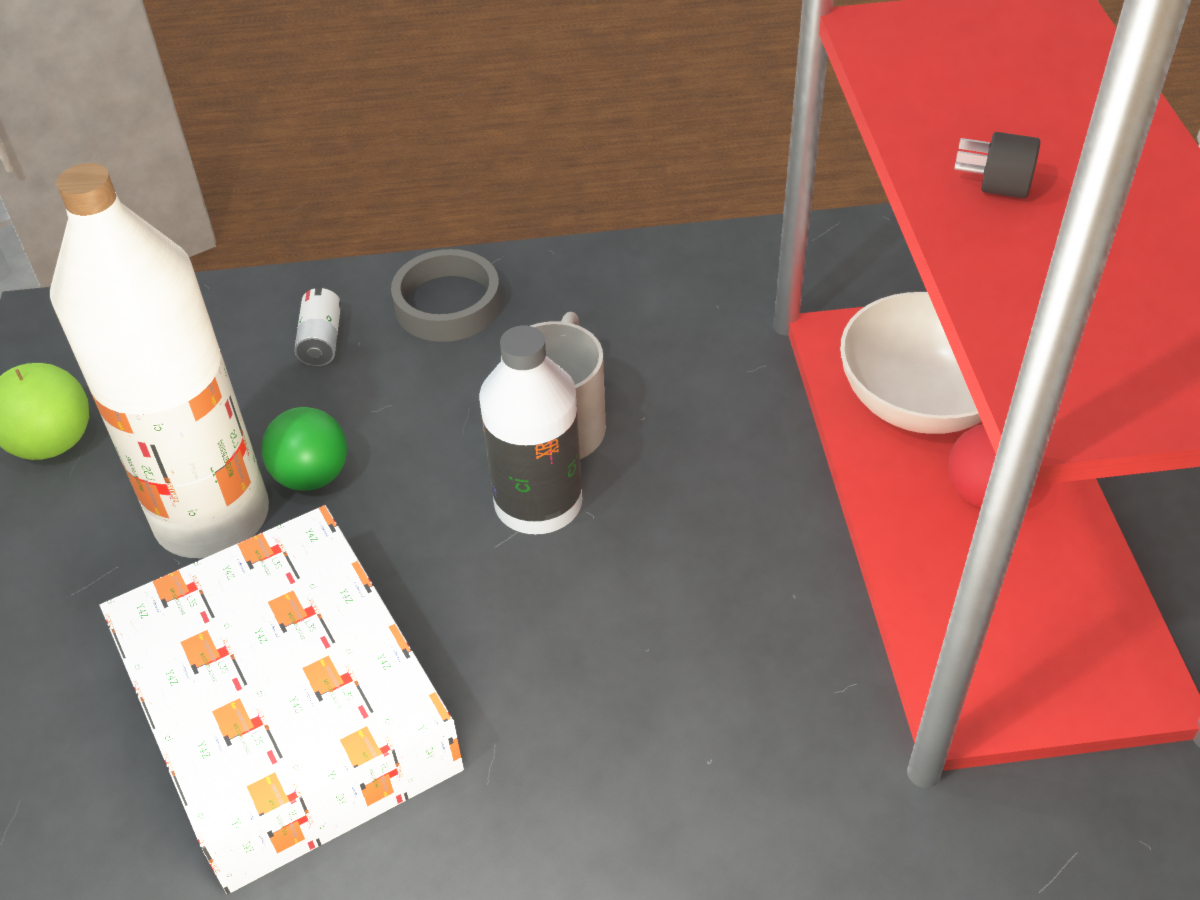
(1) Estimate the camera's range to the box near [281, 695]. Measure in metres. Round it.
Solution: About 0.85 metres.
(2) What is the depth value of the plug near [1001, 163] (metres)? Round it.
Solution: About 0.77 metres.
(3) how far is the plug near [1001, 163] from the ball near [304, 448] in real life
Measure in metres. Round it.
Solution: About 0.53 metres.
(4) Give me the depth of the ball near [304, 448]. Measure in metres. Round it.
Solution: About 1.00 metres.
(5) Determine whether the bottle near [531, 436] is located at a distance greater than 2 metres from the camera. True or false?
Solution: False.
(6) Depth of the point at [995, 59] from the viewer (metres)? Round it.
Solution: About 0.88 metres.
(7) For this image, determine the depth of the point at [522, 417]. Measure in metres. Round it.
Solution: About 0.92 metres.
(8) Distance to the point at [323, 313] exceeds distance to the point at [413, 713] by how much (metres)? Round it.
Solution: About 0.29 metres.
